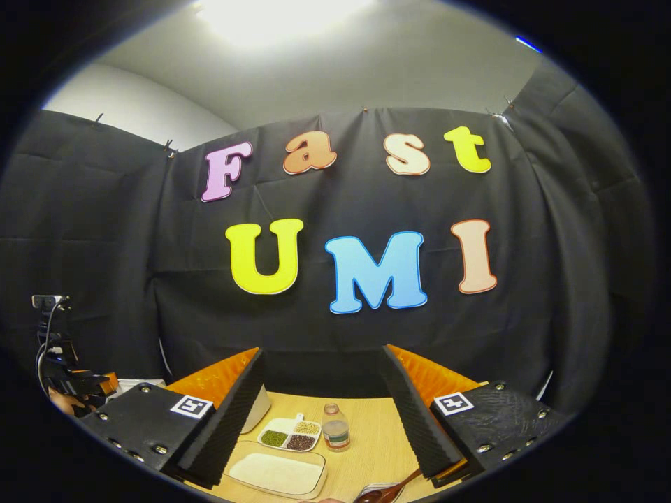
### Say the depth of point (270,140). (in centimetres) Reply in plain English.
From where the picture was taken, point (270,140) is about 91.9 centimetres away.

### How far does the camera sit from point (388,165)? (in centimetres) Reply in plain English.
Point (388,165) sits 81.7 centimetres from the camera.

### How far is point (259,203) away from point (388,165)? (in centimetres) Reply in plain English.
The direct distance between point (259,203) and point (388,165) works out to 54.9 centimetres.

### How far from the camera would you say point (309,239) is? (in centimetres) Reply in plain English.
From where the picture was taken, point (309,239) is about 80.7 centimetres away.

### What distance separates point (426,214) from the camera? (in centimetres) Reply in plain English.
Looking through the camera, point (426,214) is about 76.2 centimetres away.

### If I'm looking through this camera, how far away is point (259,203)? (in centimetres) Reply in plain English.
Measured from the camera, point (259,203) is 85.8 centimetres away.

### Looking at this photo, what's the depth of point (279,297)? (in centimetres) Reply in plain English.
The depth of point (279,297) is 78.2 centimetres.

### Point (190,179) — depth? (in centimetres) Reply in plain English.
By my estimate, point (190,179) is 89.8 centimetres from the camera.

